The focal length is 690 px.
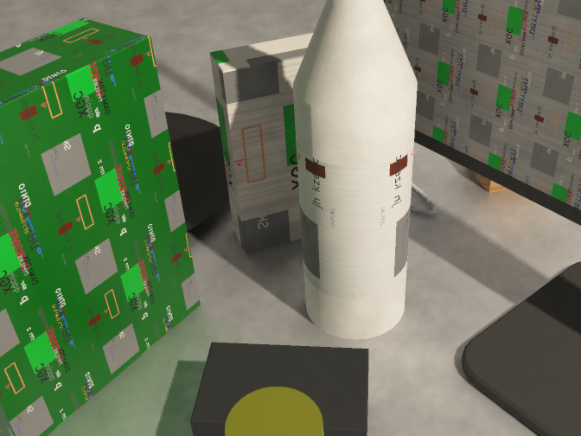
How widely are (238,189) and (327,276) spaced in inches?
4.62

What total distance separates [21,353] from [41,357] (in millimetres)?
16

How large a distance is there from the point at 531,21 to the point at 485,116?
0.249ft

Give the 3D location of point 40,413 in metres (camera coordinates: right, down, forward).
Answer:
(-0.159, 0.124, 0.440)

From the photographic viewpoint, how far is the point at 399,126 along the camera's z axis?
0.408 metres

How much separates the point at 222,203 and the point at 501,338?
27.1cm

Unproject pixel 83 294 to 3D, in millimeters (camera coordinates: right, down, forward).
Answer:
(-130, 48, 436)

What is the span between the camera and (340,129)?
401 millimetres

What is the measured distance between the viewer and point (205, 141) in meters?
0.724

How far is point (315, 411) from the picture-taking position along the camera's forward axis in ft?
0.699

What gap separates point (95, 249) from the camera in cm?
43.1

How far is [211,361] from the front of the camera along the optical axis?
1.407 feet

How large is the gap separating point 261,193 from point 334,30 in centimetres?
19.8

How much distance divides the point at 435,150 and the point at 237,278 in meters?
0.189

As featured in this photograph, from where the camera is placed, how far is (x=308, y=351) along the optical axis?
43.0 centimetres

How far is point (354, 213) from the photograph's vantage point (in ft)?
1.429

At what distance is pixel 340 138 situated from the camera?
0.405 metres

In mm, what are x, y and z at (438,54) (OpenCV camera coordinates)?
(102, -112, 474)

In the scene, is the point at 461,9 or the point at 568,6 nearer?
the point at 568,6
